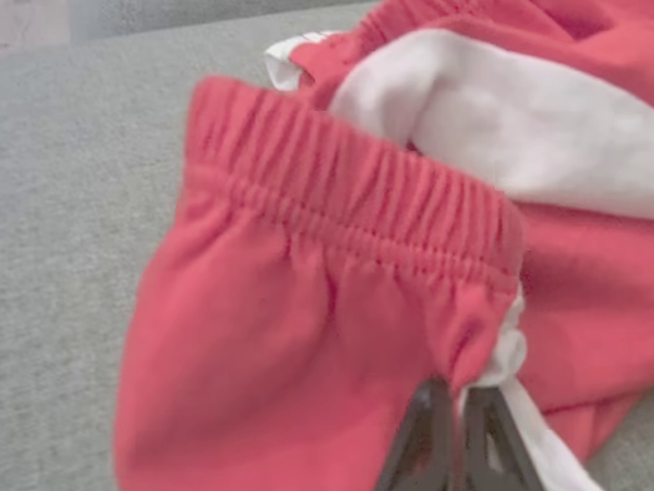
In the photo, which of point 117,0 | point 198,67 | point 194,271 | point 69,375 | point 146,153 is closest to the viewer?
point 194,271

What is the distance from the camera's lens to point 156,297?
9.9cm

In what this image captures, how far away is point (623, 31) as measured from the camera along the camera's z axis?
13.7 centimetres

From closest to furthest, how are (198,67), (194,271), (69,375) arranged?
(194,271) → (69,375) → (198,67)

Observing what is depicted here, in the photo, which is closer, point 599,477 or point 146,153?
point 599,477

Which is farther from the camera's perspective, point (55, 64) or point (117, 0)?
point (117, 0)

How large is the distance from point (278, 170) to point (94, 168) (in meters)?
0.11

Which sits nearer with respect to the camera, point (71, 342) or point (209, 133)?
point (209, 133)

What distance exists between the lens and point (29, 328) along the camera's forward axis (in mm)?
146

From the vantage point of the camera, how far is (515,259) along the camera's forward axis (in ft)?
0.33

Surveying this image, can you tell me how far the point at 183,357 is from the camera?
0.308 ft

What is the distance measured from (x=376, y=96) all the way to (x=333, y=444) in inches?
2.33

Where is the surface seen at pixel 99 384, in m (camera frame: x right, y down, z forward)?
(-0.046, 0.029, 0.132)

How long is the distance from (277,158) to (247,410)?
0.127ft

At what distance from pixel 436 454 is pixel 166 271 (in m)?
0.05

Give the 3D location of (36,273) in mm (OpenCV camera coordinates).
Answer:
(-67, 8, 159)

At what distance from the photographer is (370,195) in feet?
0.33

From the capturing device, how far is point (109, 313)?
14.6 centimetres

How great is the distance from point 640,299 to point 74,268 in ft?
0.42

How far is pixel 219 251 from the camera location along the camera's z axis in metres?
0.10

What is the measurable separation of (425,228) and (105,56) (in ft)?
0.65

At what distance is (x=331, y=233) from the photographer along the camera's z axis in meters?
0.10

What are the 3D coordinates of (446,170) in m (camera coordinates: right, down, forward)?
(0.019, -0.012, 0.100)
